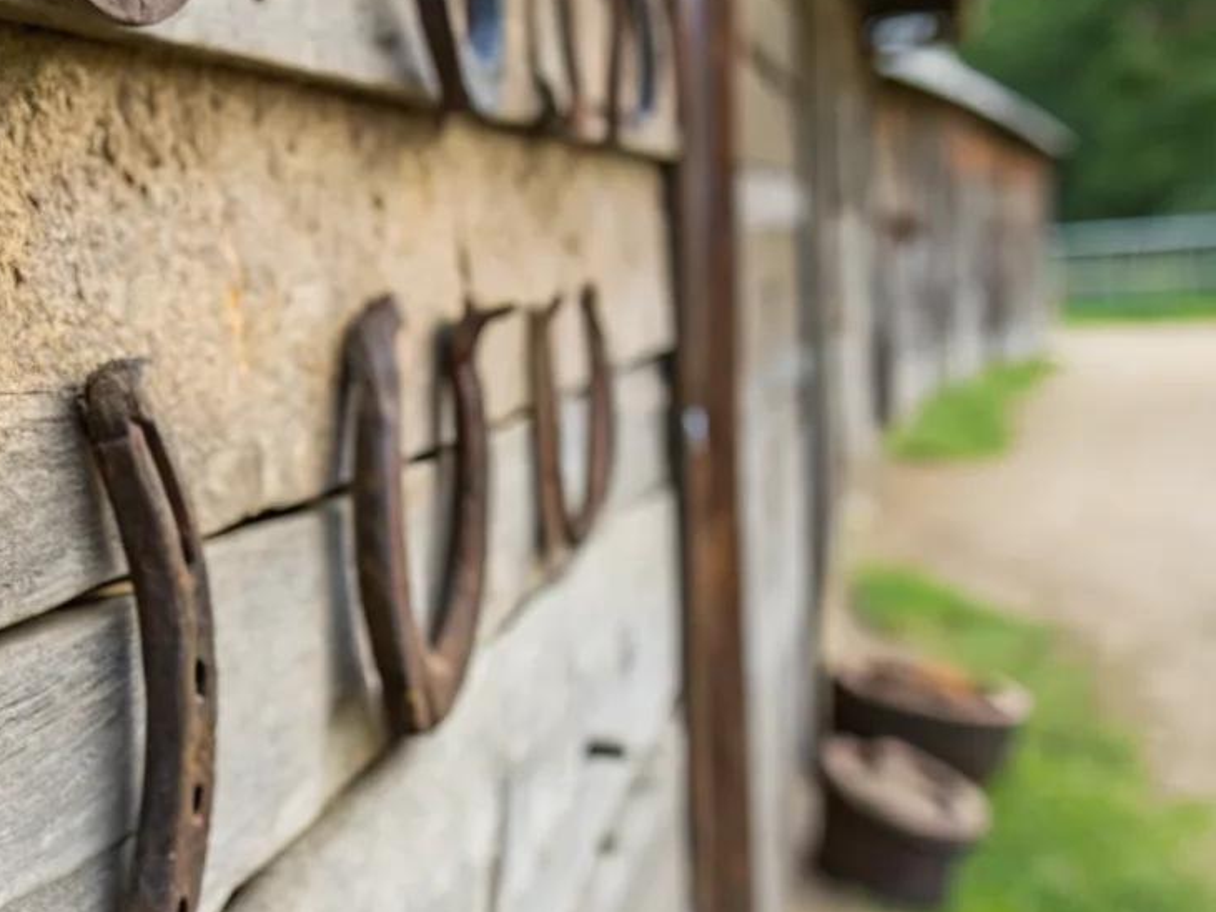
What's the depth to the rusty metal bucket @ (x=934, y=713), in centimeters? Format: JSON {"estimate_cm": 336.8}
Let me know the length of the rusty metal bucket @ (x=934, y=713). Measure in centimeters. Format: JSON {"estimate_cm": 33.0}
